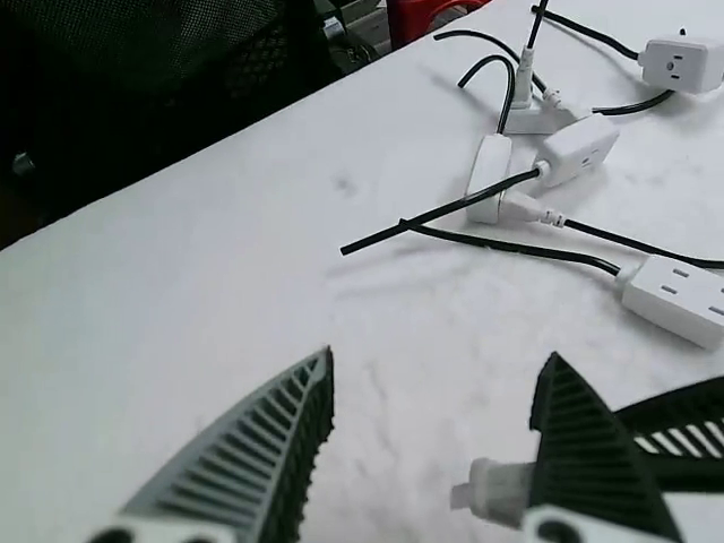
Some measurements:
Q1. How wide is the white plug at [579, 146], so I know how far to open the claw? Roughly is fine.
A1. 26 millimeters

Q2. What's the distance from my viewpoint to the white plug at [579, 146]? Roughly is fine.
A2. 281 millimeters

